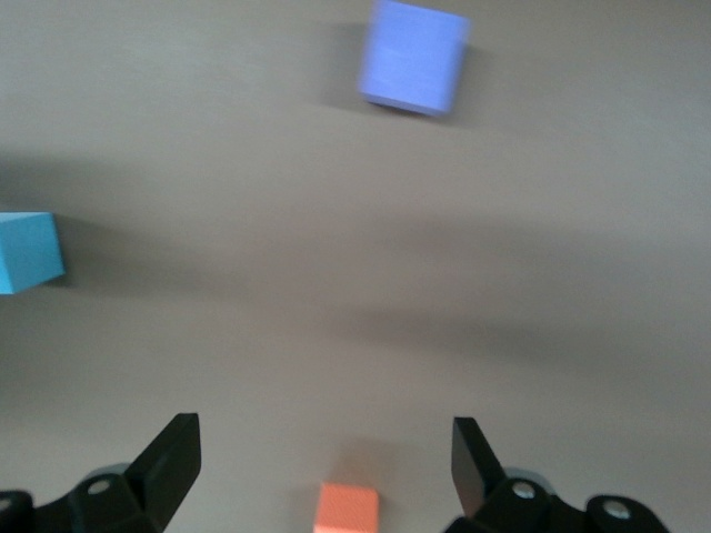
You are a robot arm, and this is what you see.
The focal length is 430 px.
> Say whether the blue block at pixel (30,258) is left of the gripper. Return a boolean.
True
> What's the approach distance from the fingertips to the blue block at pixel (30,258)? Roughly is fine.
22 centimetres
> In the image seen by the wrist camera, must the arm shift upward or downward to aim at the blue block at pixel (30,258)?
Up
